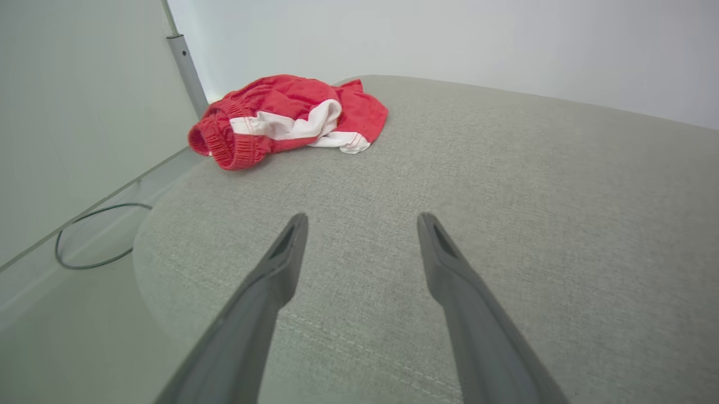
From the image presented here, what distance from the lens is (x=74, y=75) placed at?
0.534 meters

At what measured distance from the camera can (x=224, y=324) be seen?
6.4 cm

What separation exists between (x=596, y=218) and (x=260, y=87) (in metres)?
0.352

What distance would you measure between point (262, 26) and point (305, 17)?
0.133 metres

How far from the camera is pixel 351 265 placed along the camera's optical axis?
201 millimetres

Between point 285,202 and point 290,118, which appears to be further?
point 290,118

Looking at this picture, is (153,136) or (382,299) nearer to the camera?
(382,299)

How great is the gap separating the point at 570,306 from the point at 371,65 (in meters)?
0.637

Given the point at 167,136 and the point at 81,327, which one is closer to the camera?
the point at 81,327

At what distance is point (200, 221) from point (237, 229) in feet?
0.139

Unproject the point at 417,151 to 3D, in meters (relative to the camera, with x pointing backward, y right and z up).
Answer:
(-0.276, 0.058, 0.065)

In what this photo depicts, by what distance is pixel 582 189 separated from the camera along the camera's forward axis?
22.5 centimetres

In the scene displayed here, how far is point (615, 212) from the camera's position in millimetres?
206

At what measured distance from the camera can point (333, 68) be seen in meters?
0.680

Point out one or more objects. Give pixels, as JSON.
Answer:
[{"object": "cable", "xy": [100, 264]}]

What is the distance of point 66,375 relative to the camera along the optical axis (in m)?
0.464

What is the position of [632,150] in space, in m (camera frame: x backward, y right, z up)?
(-0.264, 0.276, 0.066)

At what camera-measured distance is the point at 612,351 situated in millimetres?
151
